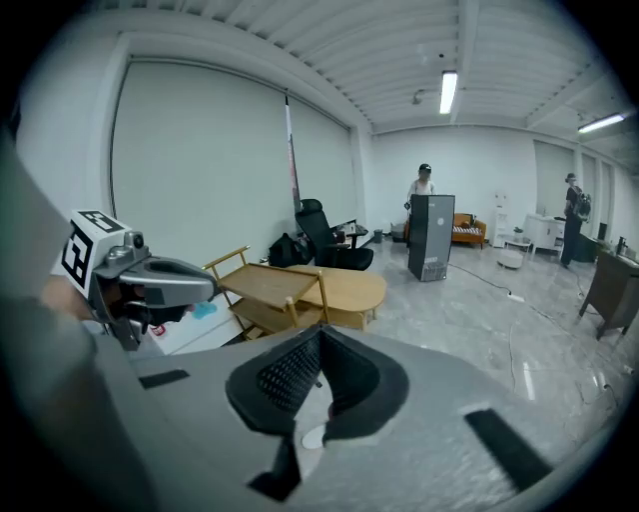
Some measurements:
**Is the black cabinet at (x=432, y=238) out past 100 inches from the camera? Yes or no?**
no

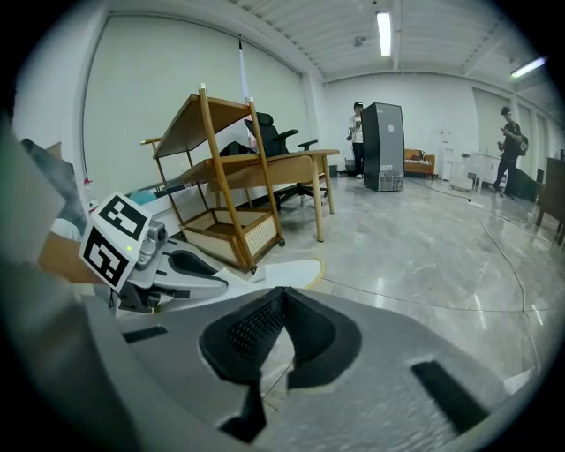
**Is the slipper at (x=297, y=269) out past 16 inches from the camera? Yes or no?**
no

